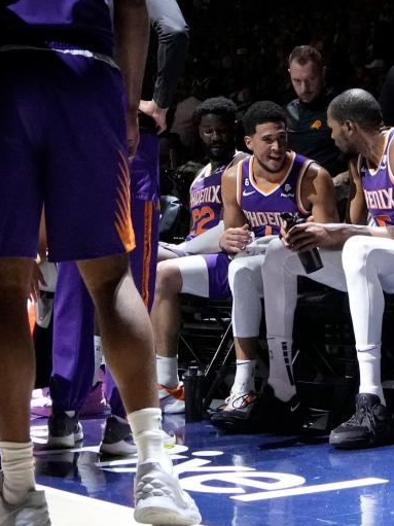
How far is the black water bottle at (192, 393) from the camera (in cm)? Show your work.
Endpoints: (192, 364), (195, 422)
Physical size ≈ 25.7 cm
Size in the image = √((195 - 192)² + (422 - 364)²) = 58 px
Focal length ≈ 1130 px
Depth = focal length × physical size / size in the image = 1130 × 25.7 / 58 = 500.7 cm
